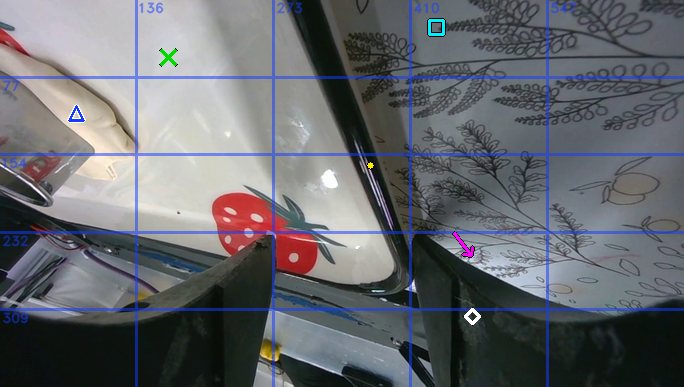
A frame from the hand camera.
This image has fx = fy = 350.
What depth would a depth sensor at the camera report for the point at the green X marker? 4.1 in
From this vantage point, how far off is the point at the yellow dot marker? 4.4 in
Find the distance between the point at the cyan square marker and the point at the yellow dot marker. 1.9 in
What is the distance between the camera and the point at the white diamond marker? 3.0 in
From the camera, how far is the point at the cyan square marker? 2.9 in
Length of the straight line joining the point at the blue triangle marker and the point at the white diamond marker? 6.2 in
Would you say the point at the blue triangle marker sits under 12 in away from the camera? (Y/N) Y
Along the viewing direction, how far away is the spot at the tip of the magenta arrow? 5.7 in
